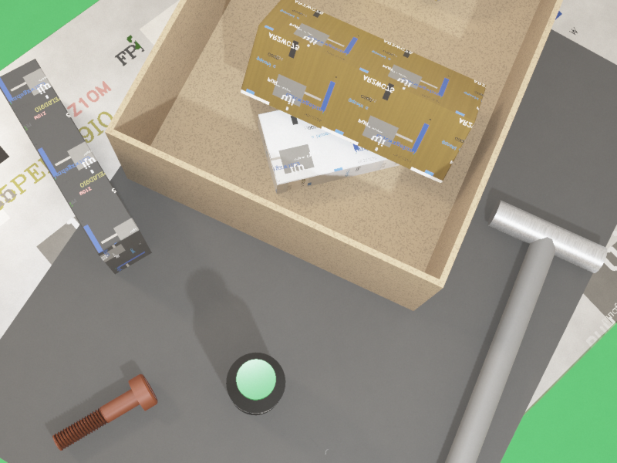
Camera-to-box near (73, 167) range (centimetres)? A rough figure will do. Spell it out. sixty-seven centimetres
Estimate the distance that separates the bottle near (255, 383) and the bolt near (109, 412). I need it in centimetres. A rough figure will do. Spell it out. sixteen centimetres
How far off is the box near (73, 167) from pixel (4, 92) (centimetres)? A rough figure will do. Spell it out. nine centimetres
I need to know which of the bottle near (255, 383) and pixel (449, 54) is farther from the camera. pixel (449, 54)
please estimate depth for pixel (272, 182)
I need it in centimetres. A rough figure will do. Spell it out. seventy-six centimetres
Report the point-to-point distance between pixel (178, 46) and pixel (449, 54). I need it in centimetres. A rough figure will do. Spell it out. twenty-eight centimetres
